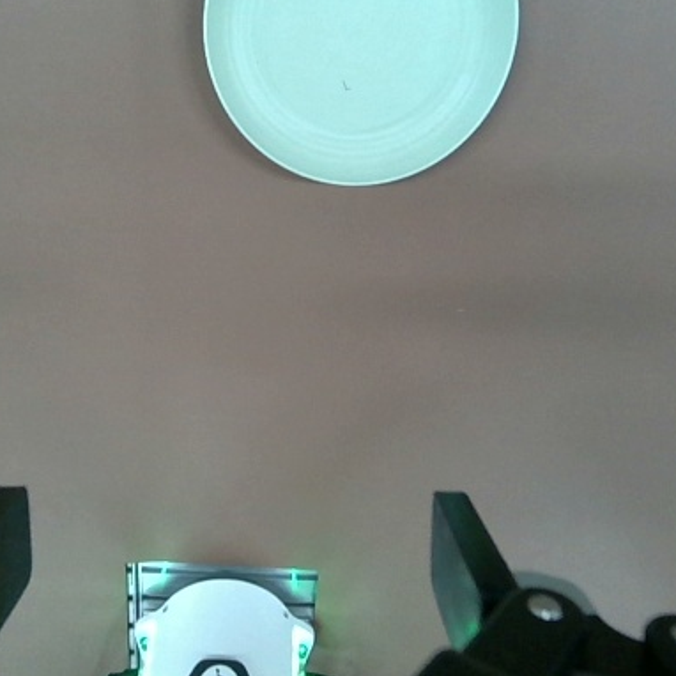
For alignment with the plate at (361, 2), how should the TCP move sideways and vertically in the tool frame? (Unit: inches) Count left and down as positive.
Answer:
-2.8, -8.1
If the gripper moves 10 inches in the direction it points, is it still short of the plate, or not? Reply YES or NO.
Answer:
YES
